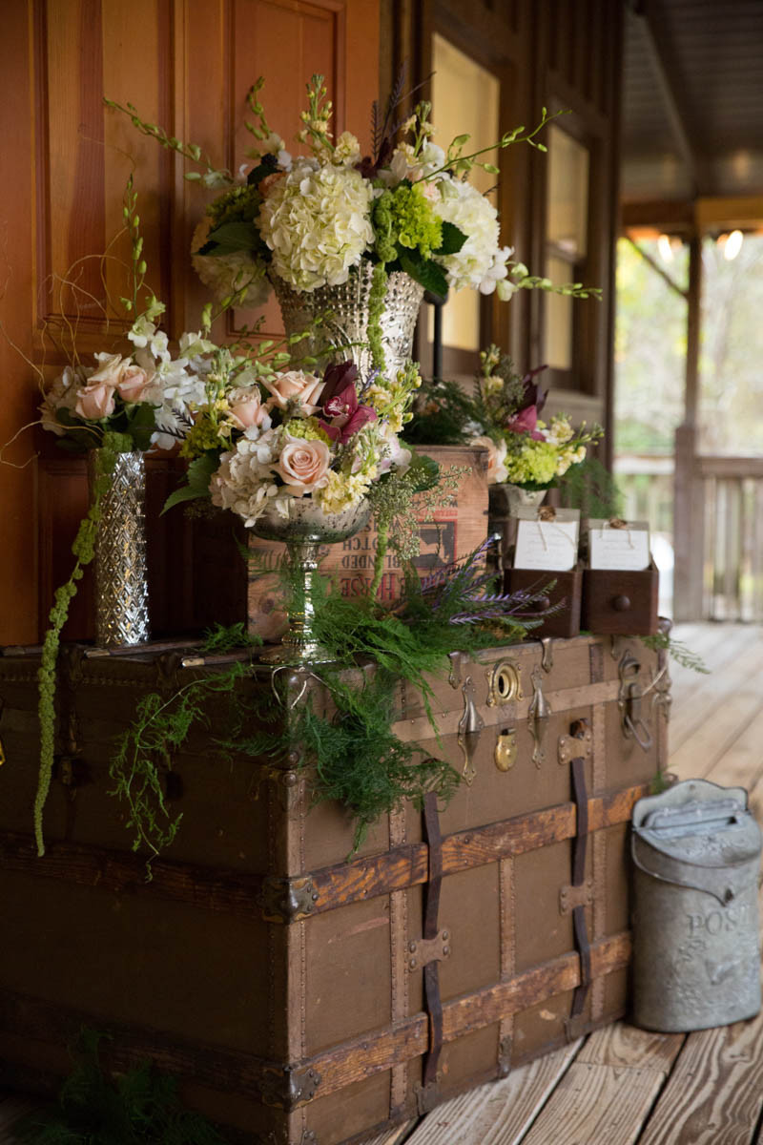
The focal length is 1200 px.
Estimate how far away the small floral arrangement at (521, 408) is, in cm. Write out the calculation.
Edge pixels: (495, 347), (495, 482)
Physical size ≈ 29.2 cm
Size in the image = 482 - 347 = 135 px
Depth = focal length × physical size / size in the image = 1200 × 29.2 / 135 = 259.6 cm
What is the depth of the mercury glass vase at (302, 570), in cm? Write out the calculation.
Edge pixels: (304, 500), (304, 667)
Physical size ≈ 27.0 cm
Size in the image = 667 - 500 = 167 px
Depth = focal length × physical size / size in the image = 1200 × 27.0 / 167 = 194.0 cm
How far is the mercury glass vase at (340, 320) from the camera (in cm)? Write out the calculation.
Edge pixels: (274, 293), (423, 293)
Physical size ≈ 28.3 cm
Size in the image = 423 - 274 = 149 px
Depth = focal length × physical size / size in the image = 1200 × 28.3 / 149 = 227.9 cm
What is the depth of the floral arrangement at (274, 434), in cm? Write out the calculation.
Edge pixels: (185, 473), (411, 459)
Physical size ≈ 35.1 cm
Size in the image = √((411 - 185)² + (473 - 459)²) = 226 px
Depth = focal length × physical size / size in the image = 1200 × 35.1 / 226 = 186.4 cm
